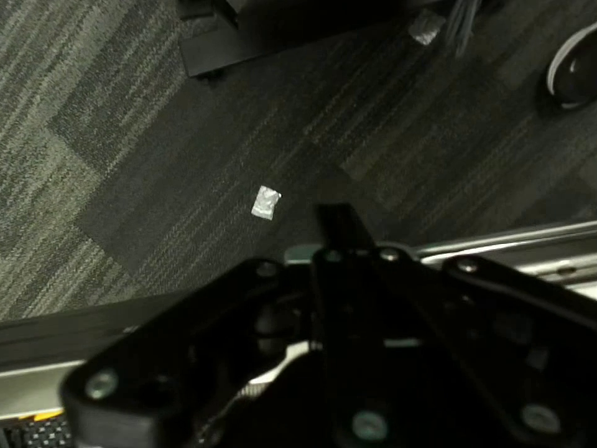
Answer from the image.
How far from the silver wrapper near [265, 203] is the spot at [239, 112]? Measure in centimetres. Around 20.6 cm.
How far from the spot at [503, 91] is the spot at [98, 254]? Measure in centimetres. Around 96.4 cm.
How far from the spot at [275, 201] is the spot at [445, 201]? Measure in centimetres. Around 36.1 cm.
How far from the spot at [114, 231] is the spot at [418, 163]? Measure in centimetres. Around 71.1 cm.
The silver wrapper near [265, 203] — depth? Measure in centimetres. Around 101.4 cm.
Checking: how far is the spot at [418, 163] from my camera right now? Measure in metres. Around 0.974 m.
